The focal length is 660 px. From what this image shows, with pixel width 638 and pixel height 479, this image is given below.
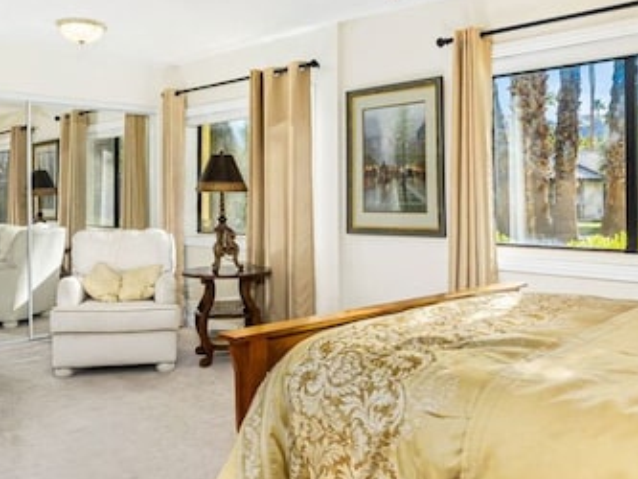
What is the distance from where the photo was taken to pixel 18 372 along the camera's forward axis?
4545 millimetres

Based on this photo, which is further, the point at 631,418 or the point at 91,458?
the point at 91,458

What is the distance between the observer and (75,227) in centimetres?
592

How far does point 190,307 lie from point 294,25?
2.82 metres

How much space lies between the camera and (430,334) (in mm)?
2050

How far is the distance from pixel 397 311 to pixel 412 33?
2.62 metres

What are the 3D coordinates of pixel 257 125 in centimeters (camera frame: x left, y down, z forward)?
(51, -95, 539)

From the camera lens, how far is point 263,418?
1.93m

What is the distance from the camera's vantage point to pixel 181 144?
20.4ft

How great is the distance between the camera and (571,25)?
3.81 m

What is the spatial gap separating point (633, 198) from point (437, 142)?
1253 mm

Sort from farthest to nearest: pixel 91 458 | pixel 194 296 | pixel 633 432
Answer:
pixel 194 296
pixel 91 458
pixel 633 432

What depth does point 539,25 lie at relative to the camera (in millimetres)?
3925

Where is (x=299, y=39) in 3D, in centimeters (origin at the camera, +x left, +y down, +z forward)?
(16, -163, 528)

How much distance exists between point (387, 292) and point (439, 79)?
5.04ft

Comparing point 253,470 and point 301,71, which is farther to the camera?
point 301,71

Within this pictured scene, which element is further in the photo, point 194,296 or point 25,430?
point 194,296

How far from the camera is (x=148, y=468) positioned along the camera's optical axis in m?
2.97

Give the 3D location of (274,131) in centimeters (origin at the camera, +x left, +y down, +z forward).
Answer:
(36, -88, 530)

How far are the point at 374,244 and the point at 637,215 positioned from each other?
1774 millimetres

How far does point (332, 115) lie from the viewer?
5.02 metres

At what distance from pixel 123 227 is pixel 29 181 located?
0.97 m

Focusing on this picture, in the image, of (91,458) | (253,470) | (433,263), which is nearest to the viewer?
(253,470)
